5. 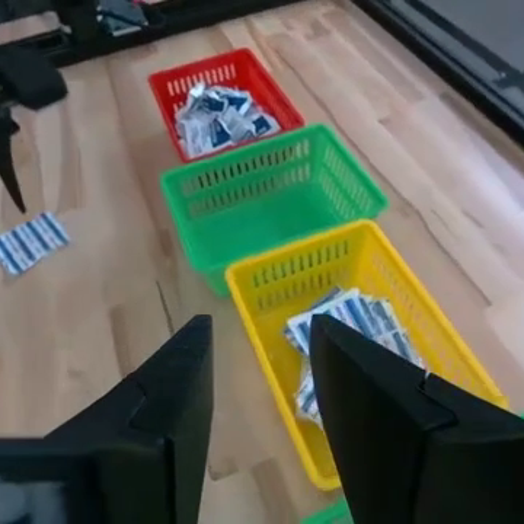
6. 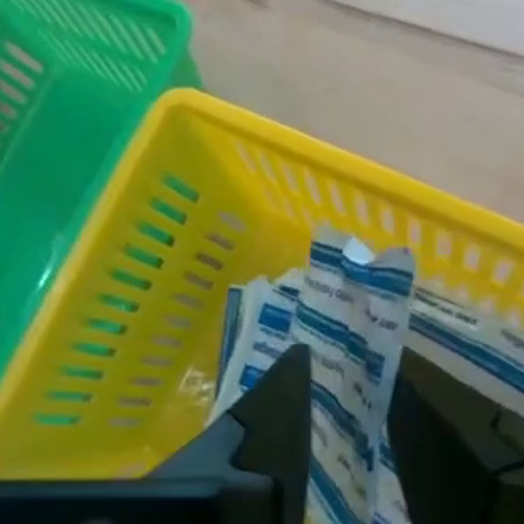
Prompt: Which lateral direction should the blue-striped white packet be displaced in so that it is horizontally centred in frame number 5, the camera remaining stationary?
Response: right

